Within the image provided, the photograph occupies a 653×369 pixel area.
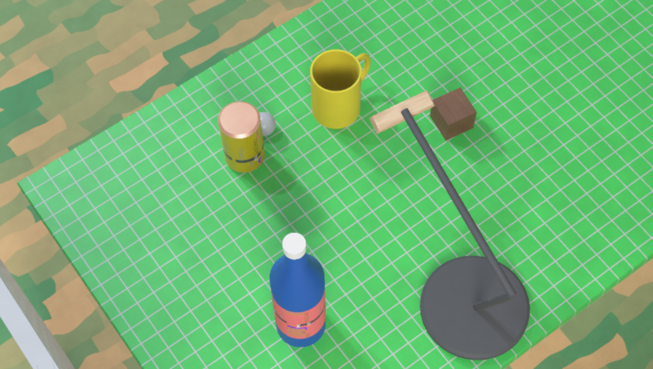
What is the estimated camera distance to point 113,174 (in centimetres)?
181.9

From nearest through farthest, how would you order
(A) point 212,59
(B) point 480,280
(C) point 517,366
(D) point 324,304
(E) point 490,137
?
1. (D) point 324,304
2. (B) point 480,280
3. (E) point 490,137
4. (C) point 517,366
5. (A) point 212,59

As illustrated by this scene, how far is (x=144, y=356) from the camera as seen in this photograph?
5.507 feet

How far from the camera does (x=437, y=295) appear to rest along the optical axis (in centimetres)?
169.9

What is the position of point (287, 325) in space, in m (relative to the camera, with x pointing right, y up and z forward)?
(-0.056, -0.203, 1.607)

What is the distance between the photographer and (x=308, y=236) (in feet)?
5.79

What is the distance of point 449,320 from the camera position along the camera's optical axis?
5.516 feet

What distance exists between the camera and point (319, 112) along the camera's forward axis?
1.83m

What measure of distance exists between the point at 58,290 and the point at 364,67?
3.296 feet

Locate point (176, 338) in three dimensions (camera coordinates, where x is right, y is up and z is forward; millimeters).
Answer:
(-227, -234, 1691)

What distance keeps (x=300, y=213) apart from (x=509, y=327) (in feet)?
1.23

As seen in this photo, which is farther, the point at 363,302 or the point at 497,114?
the point at 497,114

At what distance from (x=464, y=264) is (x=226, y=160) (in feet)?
1.38

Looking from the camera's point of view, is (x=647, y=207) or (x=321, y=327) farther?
(x=647, y=207)

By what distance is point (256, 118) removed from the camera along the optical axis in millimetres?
1723

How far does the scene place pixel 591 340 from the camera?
241.2 centimetres

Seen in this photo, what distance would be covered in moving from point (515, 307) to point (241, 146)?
486 millimetres
